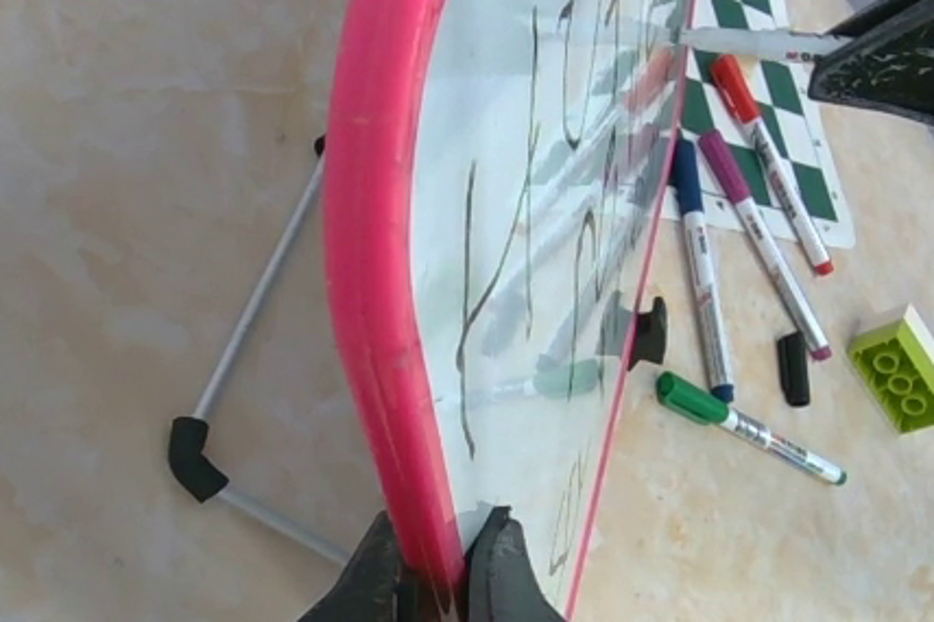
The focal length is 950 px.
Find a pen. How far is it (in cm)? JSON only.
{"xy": [714, 149], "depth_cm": 51.6}
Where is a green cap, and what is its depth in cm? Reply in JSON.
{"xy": [684, 398], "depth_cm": 43.3}
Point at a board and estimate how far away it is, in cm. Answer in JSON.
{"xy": [509, 70], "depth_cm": 10.9}
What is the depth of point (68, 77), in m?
0.297
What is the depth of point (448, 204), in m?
0.096
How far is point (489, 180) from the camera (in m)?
0.108
